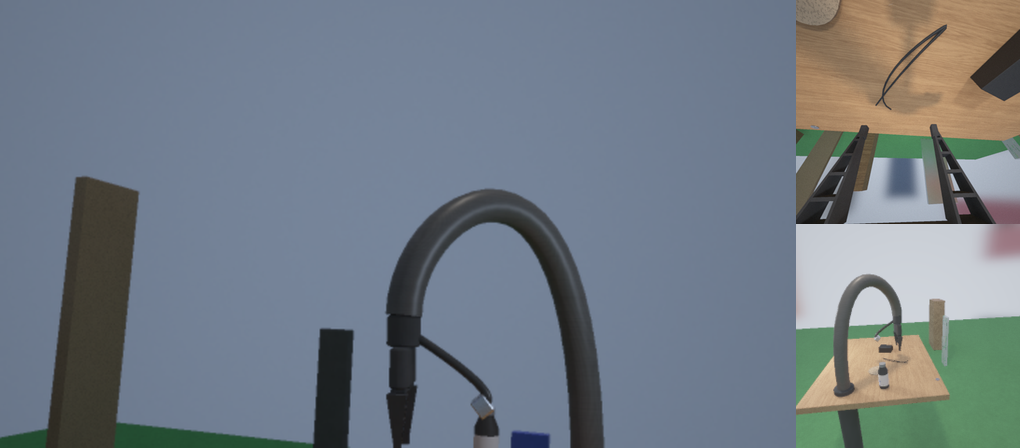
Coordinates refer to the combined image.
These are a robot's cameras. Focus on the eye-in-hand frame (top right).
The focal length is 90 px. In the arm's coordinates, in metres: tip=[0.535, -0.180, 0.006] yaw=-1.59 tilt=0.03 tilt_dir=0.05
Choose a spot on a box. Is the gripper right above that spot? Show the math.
Box: pixel (1001, 70)
Where the gripper would land: (901, 90)
Gap right in the image: about 0.136 m
Gap up in the image: about 0.055 m
Image right, in the arm's axes = (cos(yaw), sin(yaw)) = (cos(-1.59), sin(-1.59)) = (-0.019, -1.000)
Image up, in the arm's axes = (-sin(yaw), cos(yaw)) = (1.000, -0.019)
Move = gap right * image right + gap up * image up = 0.136 * (-0.019, -1.000) + 0.055 * (1.000, -0.019) = (0.052, -0.137) m
New position = tip + move = (0.535, -0.180) + (0.052, -0.137) = (0.587, -0.317) m
Distance to move = sqrt(0.052^2 + (-0.137)^2) = 0.147 m
Lined up (within 0.02 m)? 0.147 >= 0.02, so no
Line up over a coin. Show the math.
Coin: pixel (814, 127)
Where the gripper would land: (901, 90)
Gap right in the image: about -0.276 m
Gap up in the image: about -0.131 m
Image right, in the arm's axes = (cos(yaw), sin(yaw)) = (cos(-1.59), sin(-1.59)) = (-0.019, -1.000)
Image up, in the arm's axes = (-sin(yaw), cos(yaw)) = (1.000, -0.019)
Move = gap right * image right + gap up * image up = -0.276 * (-0.019, -1.000) + (-0.131) * (1.000, -0.019) = (-0.126, 0.278) m
New position = tip + move = (0.535, -0.180) + (-0.126, 0.278) = (0.409, 0.098) m
Distance to move = sqrt((-0.126)^2 + 0.278^2) = 0.305 m
Lined up before moving (within 0.02 m)? 0.305 >= 0.02, so no
